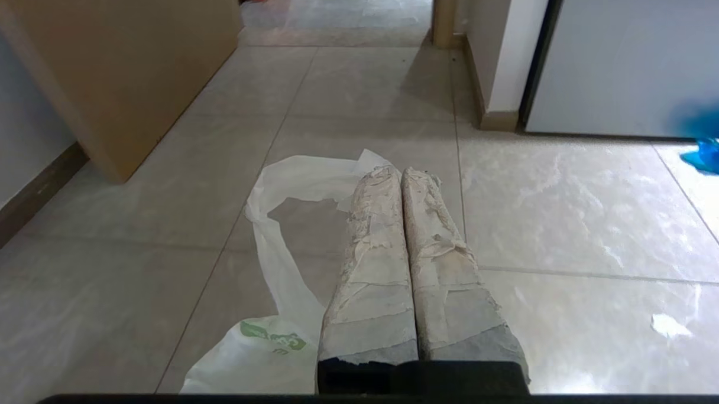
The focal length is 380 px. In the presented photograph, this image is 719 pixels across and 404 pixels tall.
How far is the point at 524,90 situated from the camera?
1182mm

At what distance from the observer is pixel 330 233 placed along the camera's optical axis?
99.3 cm

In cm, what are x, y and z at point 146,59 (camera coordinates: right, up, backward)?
(-68.3, 45.8, -123.2)

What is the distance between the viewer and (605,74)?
1073 mm

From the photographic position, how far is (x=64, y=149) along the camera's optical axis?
1197 mm

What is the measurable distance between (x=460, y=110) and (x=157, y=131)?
105.6cm

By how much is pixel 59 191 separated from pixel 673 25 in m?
1.775

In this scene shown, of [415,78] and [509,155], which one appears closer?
[509,155]

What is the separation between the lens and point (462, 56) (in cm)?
168.9

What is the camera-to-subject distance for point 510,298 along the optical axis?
83.4 centimetres

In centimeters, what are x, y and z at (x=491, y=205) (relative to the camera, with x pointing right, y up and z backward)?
(35.6, -1.1, -103.4)

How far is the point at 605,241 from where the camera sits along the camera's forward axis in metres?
0.932

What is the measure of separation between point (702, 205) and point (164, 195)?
1492mm

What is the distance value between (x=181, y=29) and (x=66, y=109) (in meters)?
0.592

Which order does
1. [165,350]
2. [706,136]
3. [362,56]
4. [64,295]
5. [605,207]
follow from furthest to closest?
[362,56] > [706,136] > [605,207] > [64,295] > [165,350]

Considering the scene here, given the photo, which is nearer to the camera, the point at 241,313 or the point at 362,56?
the point at 241,313

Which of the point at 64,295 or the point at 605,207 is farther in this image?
the point at 605,207

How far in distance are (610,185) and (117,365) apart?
4.233ft

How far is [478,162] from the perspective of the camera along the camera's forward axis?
1.164 m

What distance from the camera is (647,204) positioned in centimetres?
101.7

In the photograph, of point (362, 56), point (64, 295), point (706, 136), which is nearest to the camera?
point (64, 295)

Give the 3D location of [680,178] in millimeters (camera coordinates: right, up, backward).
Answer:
(921, 67, -1079)

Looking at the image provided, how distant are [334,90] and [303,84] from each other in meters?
0.142
